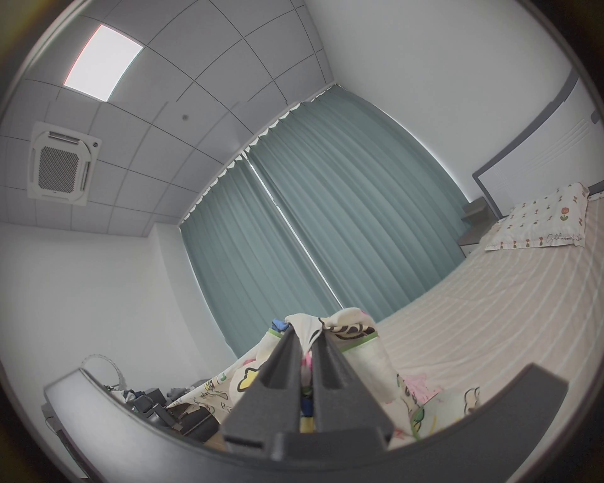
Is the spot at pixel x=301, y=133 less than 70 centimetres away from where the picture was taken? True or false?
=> false
